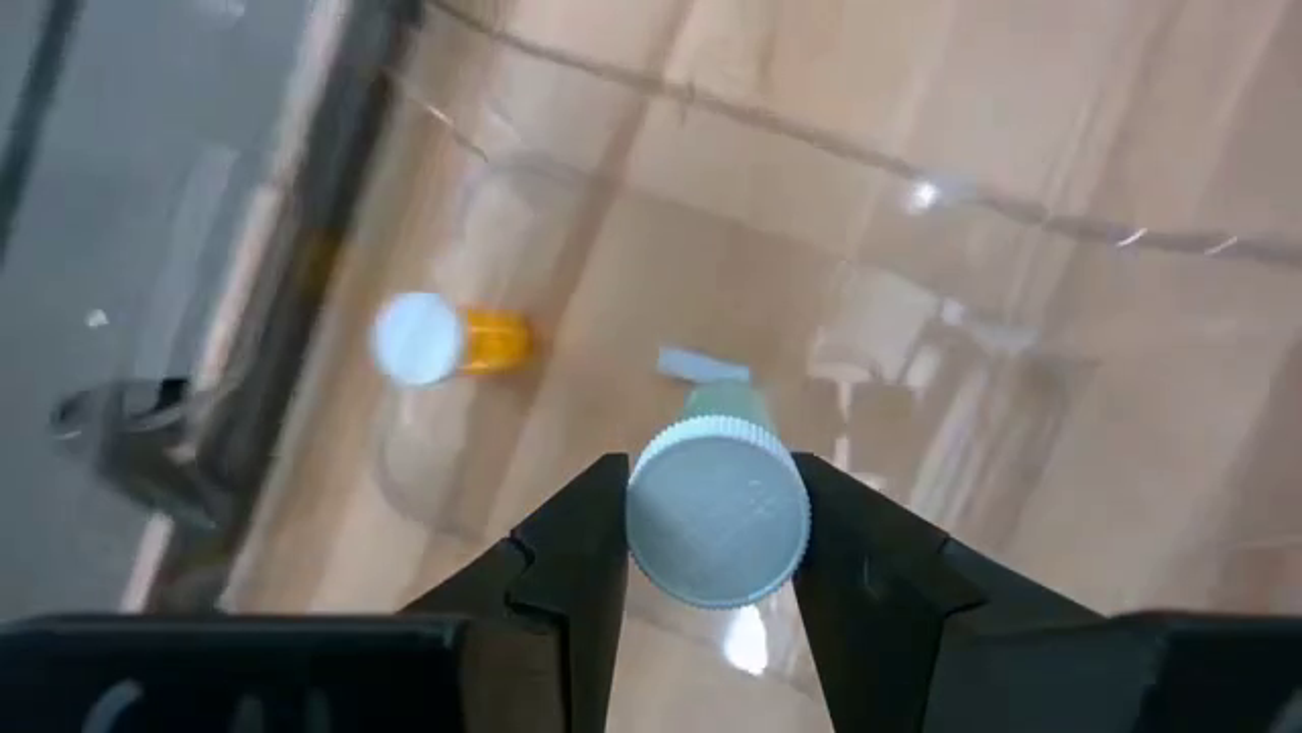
Prompt: If depth is the z coordinate along the optical axis, pointing away from the lens, is the depth of the white cap at [711, 534] higher than that of the amber bottle at [450, 336]?
(A) yes (B) no
Response: B

Prompt: Which way would you flick the white cap at [711, 534], right or left from the camera's view, to shrink its gap to the amber bottle at [450, 336]?
(A) right (B) left
Response: B

Prompt: In a y-up frame laid over the photo, is the y component of the offset vector from the white cap at [711, 534] toward the amber bottle at [450, 336] negative or positive?
(A) negative (B) positive
Response: B

Prompt: A person stands opposite the camera, facing it. Is 'reach right from the white cap at [711, 534]' the right advice for getting the amber bottle at [450, 336]?
(A) yes (B) no
Response: A

